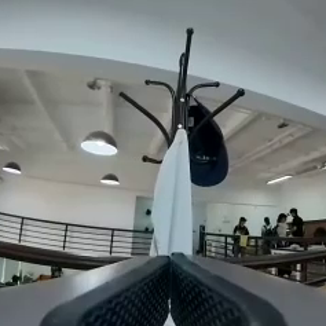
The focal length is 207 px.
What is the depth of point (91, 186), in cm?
600.5
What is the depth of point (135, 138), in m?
5.795
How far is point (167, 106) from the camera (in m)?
4.416
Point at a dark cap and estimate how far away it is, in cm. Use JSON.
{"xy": [208, 149], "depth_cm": 65.6}
